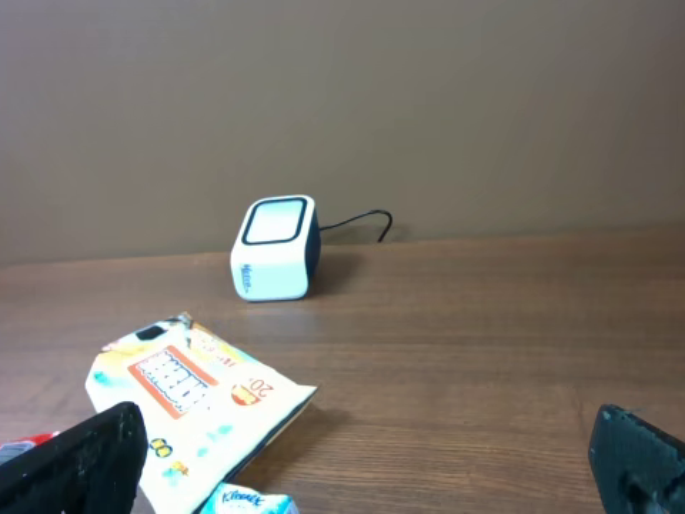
Measure how far the spot at pixel x=668, y=124 and the spot at pixel x=20, y=76 are from each other. In centimeters, please.
Answer: I get 85.0 cm.
Measure how far the spot at pixel x=137, y=350 and the spot at pixel x=602, y=136 are from each other. In centimeters, please.
Answer: I get 55.3 cm.
Measure how far the spot at pixel x=396, y=464 and the spot at pixel x=104, y=337 are from each other. In centimeters, please.
Answer: I get 37.6 cm.
I'd like the distance from the camera to the spot at pixel x=396, y=464. In centimeters, please.
Answer: I'd say 30.6 cm.
What depth would a depth sensor at the camera report for the spot at pixel x=20, y=76? In centimeters, please.
Answer: About 66.8 cm.
